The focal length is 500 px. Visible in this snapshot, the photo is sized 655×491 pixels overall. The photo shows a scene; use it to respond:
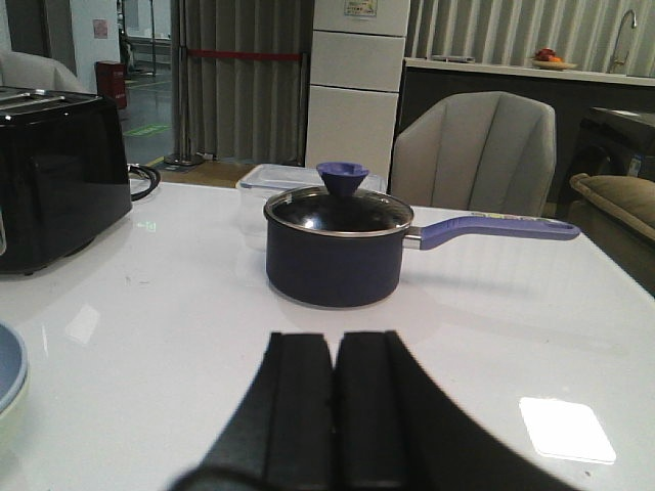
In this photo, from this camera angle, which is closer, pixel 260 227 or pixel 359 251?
pixel 359 251

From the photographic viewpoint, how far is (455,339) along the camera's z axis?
1.680 ft

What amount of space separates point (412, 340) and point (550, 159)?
1.05m

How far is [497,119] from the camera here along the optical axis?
154.2 centimetres

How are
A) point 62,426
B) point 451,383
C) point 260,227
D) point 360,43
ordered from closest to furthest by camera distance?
point 62,426, point 451,383, point 260,227, point 360,43

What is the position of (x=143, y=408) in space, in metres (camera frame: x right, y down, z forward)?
(-0.136, 0.132, 0.383)

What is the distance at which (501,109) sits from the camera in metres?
1.54

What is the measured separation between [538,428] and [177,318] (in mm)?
339

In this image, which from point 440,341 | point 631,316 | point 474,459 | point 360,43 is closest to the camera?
point 474,459

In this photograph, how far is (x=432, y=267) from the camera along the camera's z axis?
2.220 feet

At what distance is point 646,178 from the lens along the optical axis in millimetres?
1685

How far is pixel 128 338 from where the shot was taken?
0.47m

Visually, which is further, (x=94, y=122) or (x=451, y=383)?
(x=94, y=122)

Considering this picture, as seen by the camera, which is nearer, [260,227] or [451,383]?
[451,383]

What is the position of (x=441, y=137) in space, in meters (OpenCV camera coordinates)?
(0.371, -0.303, 1.594)

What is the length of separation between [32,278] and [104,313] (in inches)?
4.61

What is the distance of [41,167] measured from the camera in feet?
1.76

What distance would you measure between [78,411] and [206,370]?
3.92 inches

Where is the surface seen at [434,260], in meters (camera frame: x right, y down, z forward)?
(0.153, 0.037, 0.700)

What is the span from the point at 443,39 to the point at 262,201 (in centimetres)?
357.4

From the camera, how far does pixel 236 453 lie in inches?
2.97

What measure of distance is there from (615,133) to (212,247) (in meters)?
1.83

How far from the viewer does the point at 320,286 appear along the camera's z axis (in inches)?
21.12
